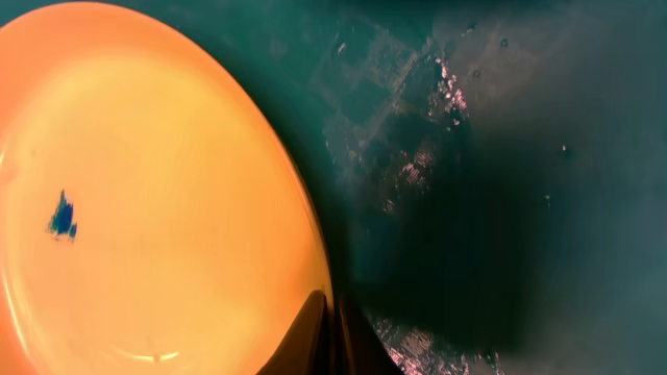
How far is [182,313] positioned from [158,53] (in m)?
0.088

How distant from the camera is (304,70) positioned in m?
0.102

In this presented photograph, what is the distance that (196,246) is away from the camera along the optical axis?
0.111 metres

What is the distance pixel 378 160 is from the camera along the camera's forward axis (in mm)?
97

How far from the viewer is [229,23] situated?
11.0 cm

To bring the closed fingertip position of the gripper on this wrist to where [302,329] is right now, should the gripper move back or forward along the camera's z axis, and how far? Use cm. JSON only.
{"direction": "back", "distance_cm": 2.5}

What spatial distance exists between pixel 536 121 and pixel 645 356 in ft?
0.202

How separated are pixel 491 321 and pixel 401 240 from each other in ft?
0.104

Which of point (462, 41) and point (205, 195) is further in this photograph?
point (205, 195)

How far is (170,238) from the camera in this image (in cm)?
11.4

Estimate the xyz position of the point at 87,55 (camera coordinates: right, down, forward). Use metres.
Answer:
(-0.088, -0.047, 0.120)

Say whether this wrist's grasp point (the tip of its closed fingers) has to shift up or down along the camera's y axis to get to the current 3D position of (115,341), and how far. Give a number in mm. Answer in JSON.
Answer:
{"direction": "down", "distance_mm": 24}

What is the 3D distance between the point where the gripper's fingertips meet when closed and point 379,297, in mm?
16

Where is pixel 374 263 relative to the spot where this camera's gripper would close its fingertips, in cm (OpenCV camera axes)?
(1.3, -1.2, 0.5)

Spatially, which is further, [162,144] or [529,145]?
[162,144]

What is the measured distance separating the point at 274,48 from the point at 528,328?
10.7 centimetres

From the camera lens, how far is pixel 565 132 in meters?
0.082

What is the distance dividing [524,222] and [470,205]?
14 millimetres

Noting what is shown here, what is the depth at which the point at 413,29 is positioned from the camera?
91mm

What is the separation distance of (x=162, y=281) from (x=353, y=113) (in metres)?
0.087

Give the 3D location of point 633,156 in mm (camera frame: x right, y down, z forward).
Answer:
(71, -7, 78)

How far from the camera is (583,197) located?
0.268 feet

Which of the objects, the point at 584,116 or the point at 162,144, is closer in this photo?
the point at 584,116

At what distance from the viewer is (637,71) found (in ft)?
0.251

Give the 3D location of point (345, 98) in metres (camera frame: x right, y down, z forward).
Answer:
(0.004, -0.026, 0.099)
